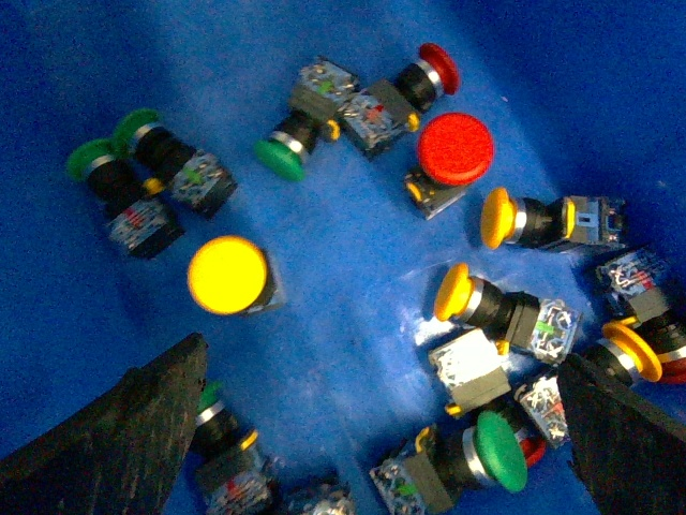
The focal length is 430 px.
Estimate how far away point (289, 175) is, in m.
0.271
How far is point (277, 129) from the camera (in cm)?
26.5
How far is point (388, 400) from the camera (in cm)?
25.8
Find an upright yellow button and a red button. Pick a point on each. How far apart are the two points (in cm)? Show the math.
Upright yellow button: at (227, 274), depth ≈ 20.4 cm
Red button: at (456, 148), depth ≈ 22.2 cm
Difference across the image ≈ 13.1 cm
Depth difference = 22.2 - 20.4 = 1.8 cm
Straight-line distance = √(difference across the image² + depth difference²) = √(13.1² + 1.8²) = 13.2 cm
